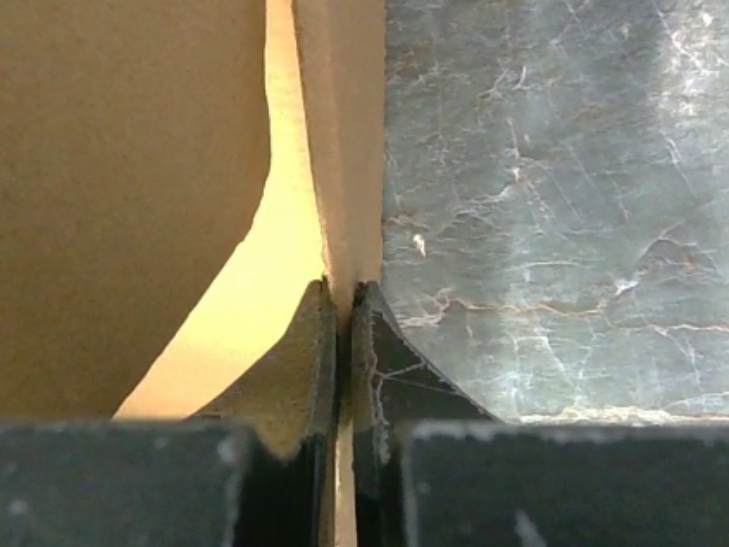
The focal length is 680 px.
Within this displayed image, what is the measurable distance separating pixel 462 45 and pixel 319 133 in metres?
0.053

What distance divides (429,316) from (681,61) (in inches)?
3.64

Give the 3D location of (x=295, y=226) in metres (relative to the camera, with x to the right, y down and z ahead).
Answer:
(-0.020, -0.013, 0.191)

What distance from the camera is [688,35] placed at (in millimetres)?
142

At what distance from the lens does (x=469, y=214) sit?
0.580 feet

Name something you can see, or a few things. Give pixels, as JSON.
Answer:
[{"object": "box", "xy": [45, 99]}]

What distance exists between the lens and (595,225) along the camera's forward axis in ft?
0.549

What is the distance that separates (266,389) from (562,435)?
2.28 inches

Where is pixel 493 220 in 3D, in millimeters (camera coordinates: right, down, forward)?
(34, -14, 175)

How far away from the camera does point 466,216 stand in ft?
0.582

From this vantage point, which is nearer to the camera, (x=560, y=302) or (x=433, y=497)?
(x=433, y=497)

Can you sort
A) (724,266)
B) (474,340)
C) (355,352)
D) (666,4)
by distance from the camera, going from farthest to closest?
(474,340) → (724,266) → (666,4) → (355,352)

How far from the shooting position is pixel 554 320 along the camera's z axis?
0.599 feet

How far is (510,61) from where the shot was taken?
0.156 m

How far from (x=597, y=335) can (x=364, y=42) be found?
0.324ft

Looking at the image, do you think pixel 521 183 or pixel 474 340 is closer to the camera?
pixel 521 183

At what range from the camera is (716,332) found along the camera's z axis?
0.170 metres

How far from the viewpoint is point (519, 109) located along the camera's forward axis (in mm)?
160
